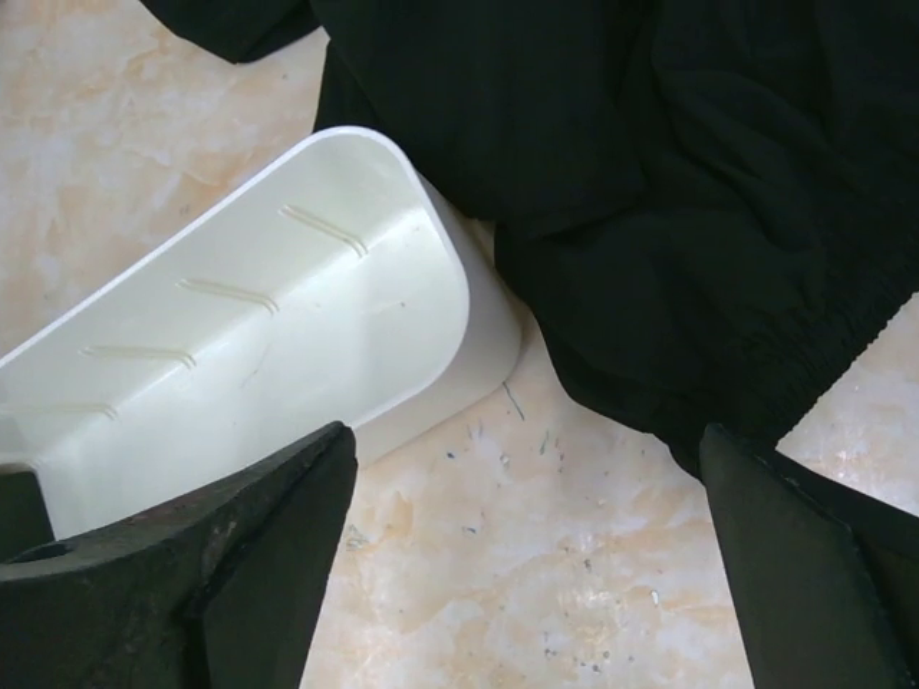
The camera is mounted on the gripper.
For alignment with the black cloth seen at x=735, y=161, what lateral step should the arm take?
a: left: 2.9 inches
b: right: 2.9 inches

b

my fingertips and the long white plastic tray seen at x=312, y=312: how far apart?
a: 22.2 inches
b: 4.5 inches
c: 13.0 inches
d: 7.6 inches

d

